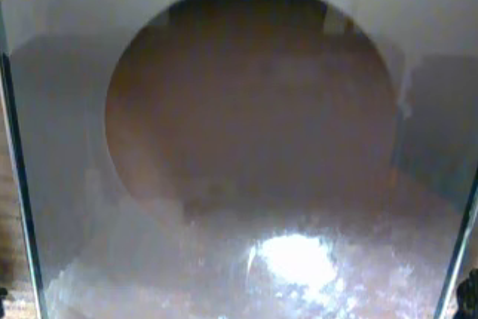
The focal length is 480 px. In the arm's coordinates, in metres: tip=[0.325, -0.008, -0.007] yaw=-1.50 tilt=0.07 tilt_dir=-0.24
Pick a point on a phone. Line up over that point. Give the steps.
Phone: at (260, 14)
Where the gripper would land: (224, 287)
Error right in the image ≈ 0.006 m
Error up in the image ≈ 0.055 m
Image right, in the arm's axes = (cos(yaw), sin(yaw)) = (cos(-1.50), sin(-1.50)) = (0.071, -0.997)
Image up, in the arm's axes = (-sin(yaw), cos(yaw)) = (0.997, 0.071)
Move = error right · image right + error up · image up = 0.006 · (0.071, -0.997) + 0.055 · (0.997, 0.071) = (0.055, -0.002) m
New position = tip + move = (0.325, -0.008) + (0.055, -0.002) = (0.380, -0.010) m
Distance to move = √(0.055² + (-0.002)²) = 0.055 m
Lined up before moving (within 0.02 m)? 0.055 ≥ 0.02, so no
